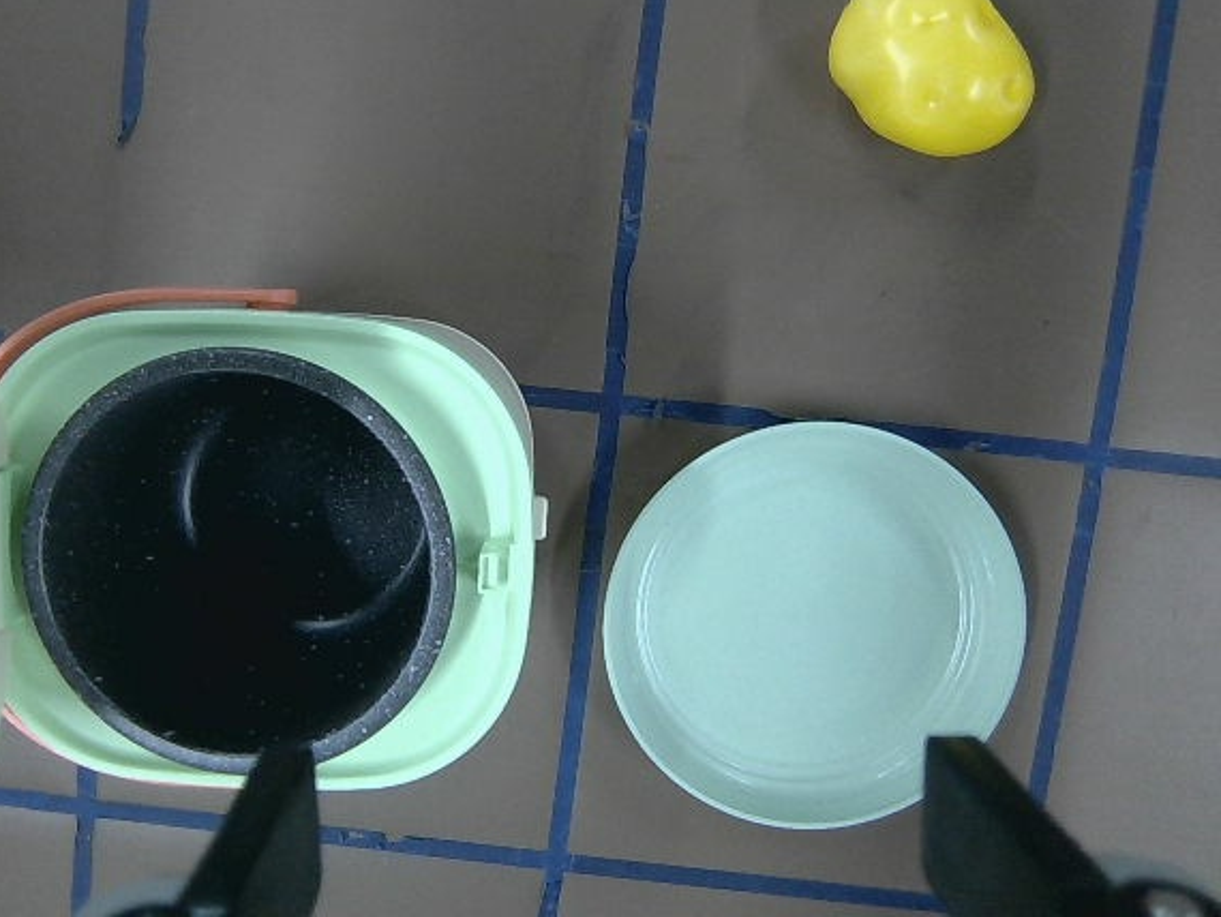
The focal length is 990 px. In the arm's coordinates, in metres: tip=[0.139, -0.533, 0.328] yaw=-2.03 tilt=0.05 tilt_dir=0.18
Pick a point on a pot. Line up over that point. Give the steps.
Pot: at (225, 583)
Where the gripper would land: (589, 487)
Gap right in the picture ≈ -0.154 m
Gap up in the picture ≈ -0.028 m
Picture right, in the arm's axes = (cos(yaw), sin(yaw)) = (cos(-2.03), sin(-2.03)) = (-0.443, -0.896)
Picture up, in the arm's axes = (-sin(yaw), cos(yaw)) = (0.896, -0.443)
Move = gap right × picture right + gap up × picture up = -0.154 × (-0.443, -0.896) + (-0.028) × (0.896, -0.443) = (0.043, 0.150) m
Goal = tip + move = (0.139, -0.533) + (0.043, 0.150) = (0.182, -0.383) m
Distance to move = √(0.043² + 0.150²) = 0.156 m
Lined up before moving (within 0.02 m)? 0.156 ≥ 0.02, so no
